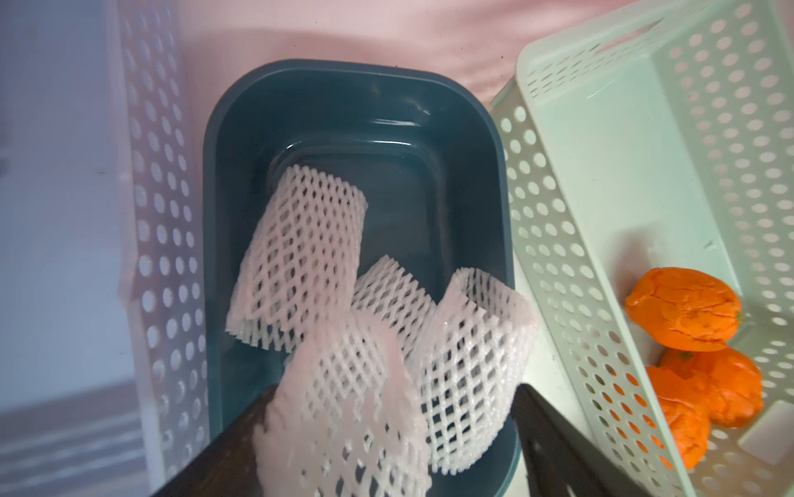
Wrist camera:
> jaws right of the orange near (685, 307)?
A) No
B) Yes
A) No
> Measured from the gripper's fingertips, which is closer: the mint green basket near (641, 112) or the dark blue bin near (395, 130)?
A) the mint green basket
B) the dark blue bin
B) the dark blue bin
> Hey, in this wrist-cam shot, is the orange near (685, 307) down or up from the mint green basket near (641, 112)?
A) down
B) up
A) down
